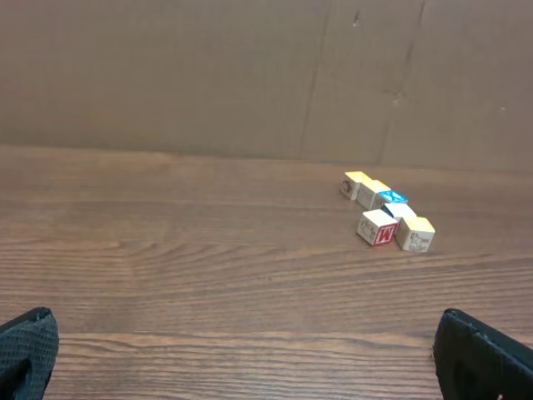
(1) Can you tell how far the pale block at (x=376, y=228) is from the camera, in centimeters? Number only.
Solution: 41.8
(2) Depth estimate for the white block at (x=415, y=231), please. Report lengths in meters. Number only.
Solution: 0.412
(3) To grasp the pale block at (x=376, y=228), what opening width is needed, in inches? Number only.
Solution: 1.8
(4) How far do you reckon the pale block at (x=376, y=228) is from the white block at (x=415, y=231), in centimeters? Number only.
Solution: 4.3
